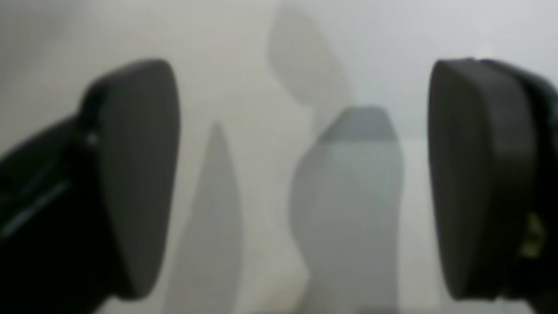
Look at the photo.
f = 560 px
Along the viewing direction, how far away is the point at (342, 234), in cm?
Depth: 14.7 centimetres.
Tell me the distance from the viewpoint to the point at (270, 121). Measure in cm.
14.6 centimetres.
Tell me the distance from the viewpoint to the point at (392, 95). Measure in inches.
I'd say 5.6 inches.
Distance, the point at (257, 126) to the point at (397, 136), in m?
Close to 0.037 metres.
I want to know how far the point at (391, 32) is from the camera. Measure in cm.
That's 14.1 centimetres.
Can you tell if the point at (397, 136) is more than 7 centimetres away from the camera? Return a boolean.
true
